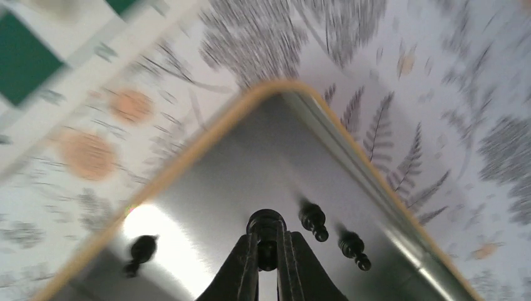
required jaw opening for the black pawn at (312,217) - 1.5 centimetres
